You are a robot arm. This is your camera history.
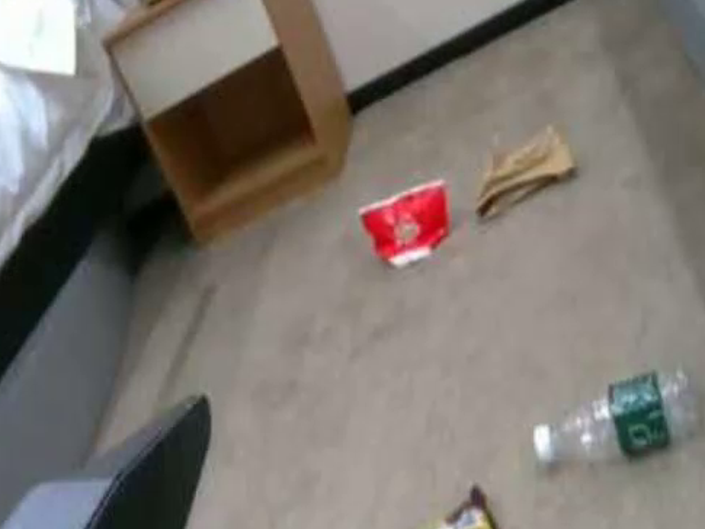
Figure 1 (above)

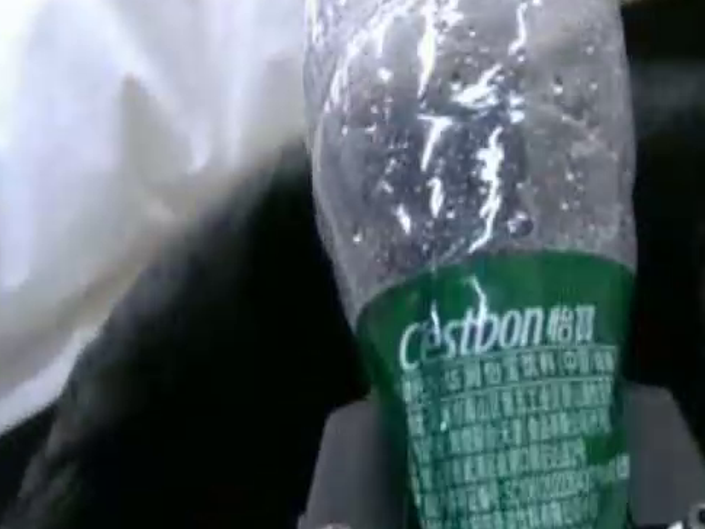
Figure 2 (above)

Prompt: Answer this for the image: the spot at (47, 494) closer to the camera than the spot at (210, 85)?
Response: yes

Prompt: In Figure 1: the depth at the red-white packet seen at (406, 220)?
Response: approximately 131 cm

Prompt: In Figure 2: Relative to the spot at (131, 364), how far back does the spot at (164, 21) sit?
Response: approximately 28 cm

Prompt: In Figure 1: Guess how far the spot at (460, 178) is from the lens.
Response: approximately 145 cm

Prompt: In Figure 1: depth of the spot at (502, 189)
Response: approximately 126 cm

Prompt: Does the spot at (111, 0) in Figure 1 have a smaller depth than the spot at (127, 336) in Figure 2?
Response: no

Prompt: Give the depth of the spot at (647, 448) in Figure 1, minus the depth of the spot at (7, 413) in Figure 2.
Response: 28 cm

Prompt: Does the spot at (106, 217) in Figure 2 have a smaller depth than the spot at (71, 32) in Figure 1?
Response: yes

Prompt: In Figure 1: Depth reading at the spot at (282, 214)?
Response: approximately 178 cm

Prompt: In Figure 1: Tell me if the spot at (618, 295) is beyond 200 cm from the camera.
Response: no

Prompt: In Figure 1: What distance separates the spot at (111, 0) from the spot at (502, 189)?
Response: approximately 120 cm

